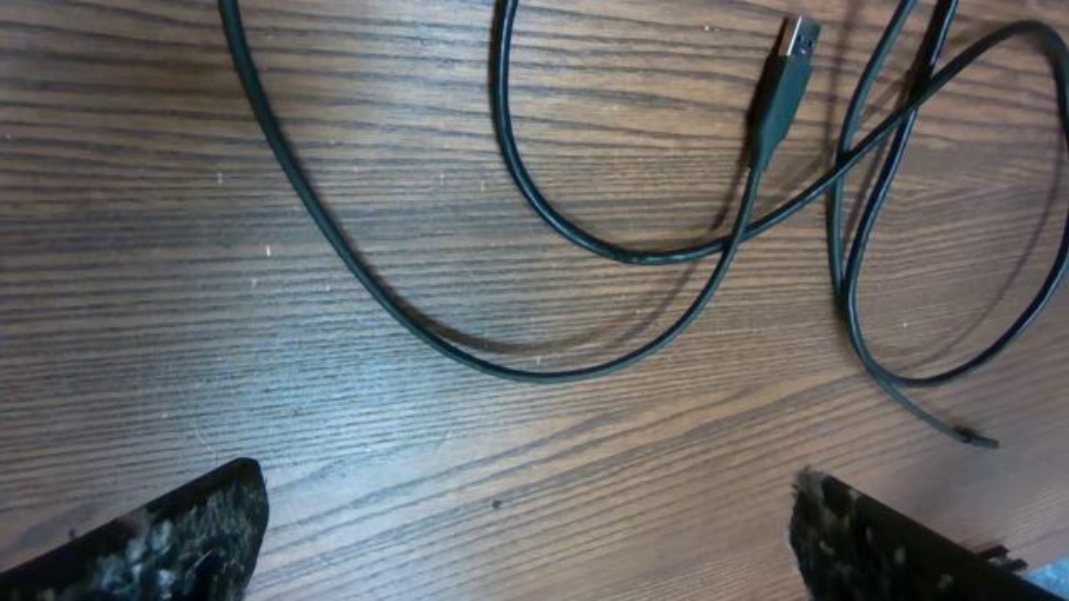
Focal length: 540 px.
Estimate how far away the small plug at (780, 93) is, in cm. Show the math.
Physical size: about 1.5 cm
Endpoints: (759, 86), (800, 100)
Size in the image = sqrt((800 - 759)^2 + (100 - 86)^2) = 43 px
Depth = focal length * physical size / size in the image = 540 * 1.5 / 43 = 18.8 cm
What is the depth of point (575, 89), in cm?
16.4
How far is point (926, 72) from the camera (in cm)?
20.1
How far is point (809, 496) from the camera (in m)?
0.091
